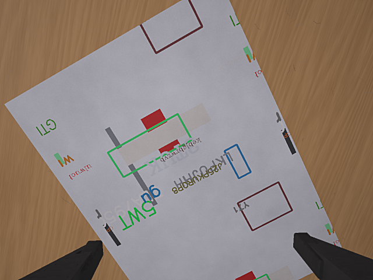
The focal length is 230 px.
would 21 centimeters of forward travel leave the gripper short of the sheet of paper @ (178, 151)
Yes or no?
no
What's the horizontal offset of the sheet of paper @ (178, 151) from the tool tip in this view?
1.0 centimeters left
